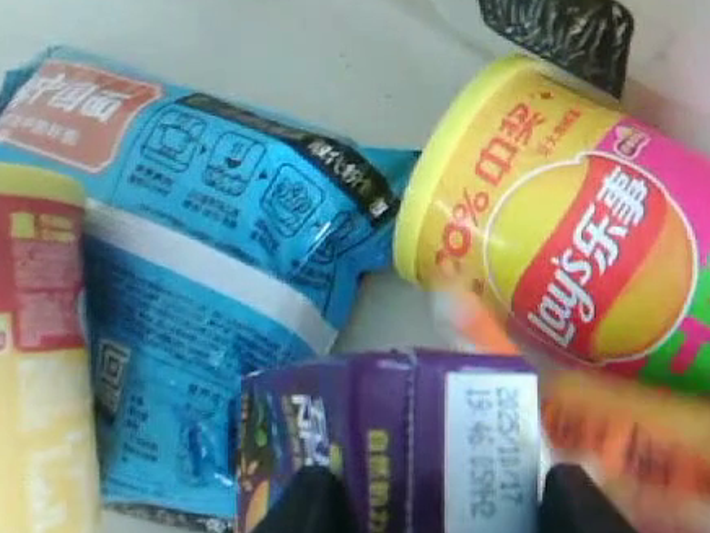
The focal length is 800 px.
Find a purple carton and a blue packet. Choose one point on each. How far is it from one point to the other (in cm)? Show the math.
Purple carton: pixel (429, 434), depth ≈ 10.0 cm
Blue packet: pixel (238, 220), depth ≈ 22.3 cm
Difference in the image plane ≈ 6.9 cm
Depth difference = 22.3 − 10.0 = 12.3 cm
Distance = √(difference in the image plane² + depth difference²) = √(6.9² + 12.3²) = 14.1 cm
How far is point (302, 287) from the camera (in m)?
0.22
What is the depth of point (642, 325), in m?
0.18
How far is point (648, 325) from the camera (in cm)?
18.1
